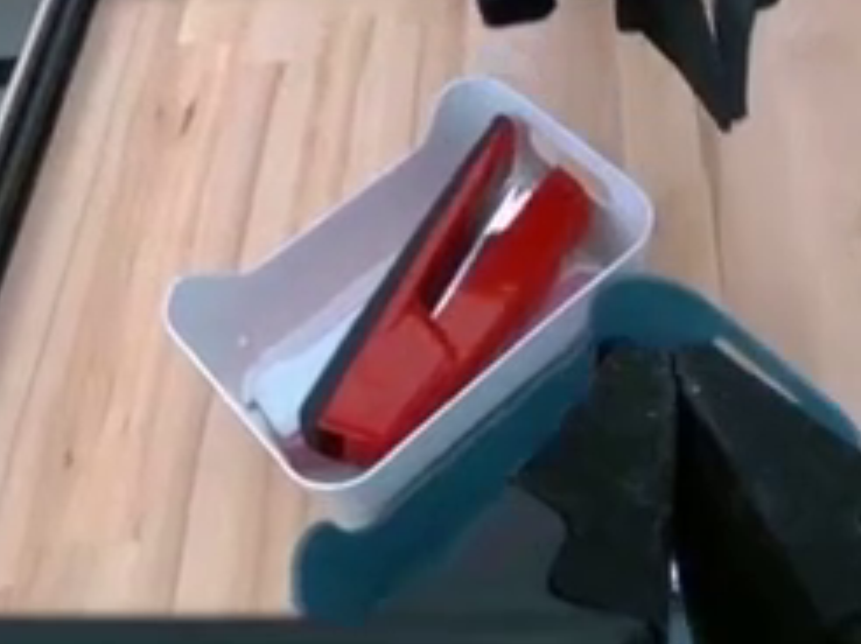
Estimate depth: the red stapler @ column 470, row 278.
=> Approximately 51.1cm.
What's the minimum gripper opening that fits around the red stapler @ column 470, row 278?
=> Approximately 6.0cm.
